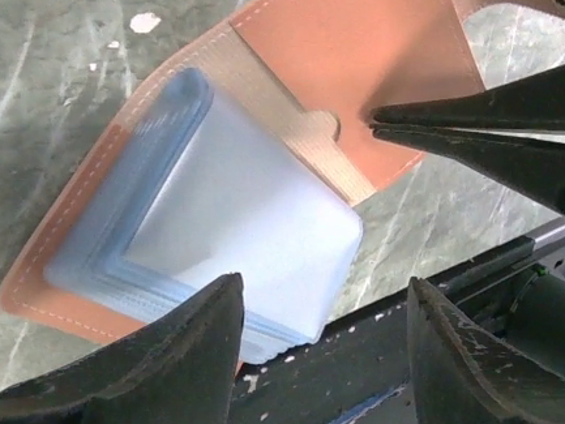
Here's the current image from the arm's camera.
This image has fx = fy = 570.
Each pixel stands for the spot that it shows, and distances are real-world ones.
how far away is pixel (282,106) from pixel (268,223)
0.038 meters
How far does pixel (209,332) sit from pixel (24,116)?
0.075 meters
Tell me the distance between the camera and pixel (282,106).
0.183 meters
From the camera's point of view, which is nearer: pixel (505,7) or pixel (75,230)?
Pixel (75,230)
